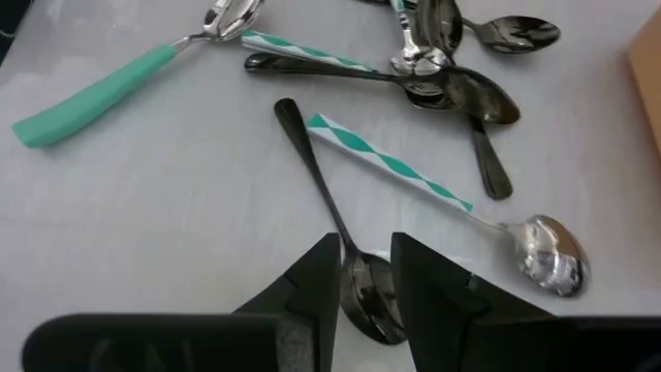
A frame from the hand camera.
Measured from the fingertips in the gripper frame, the green-and-white striped handle at [260, 41] lies 6 centimeters left, 7 centimeters up and 17 centimeters forward.
Before approaching the black spoon at [368, 303], the arm must first move 1 centimeter right and 6 centimeters down.
